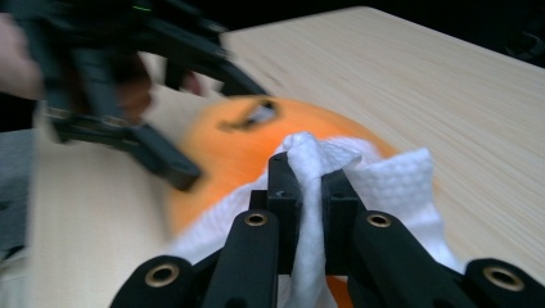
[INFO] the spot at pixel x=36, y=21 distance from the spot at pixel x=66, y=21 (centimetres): 1.2
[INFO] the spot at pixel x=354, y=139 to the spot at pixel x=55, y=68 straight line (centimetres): 13.9
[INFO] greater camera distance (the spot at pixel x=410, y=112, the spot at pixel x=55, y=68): spot at pixel x=410, y=112
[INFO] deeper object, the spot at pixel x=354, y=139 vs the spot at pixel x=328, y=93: spot at pixel x=328, y=93
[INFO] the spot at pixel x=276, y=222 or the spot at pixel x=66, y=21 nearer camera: spot at pixel x=276, y=222
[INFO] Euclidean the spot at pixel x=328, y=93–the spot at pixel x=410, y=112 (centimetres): 9.3
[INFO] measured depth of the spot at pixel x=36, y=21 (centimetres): 13.4
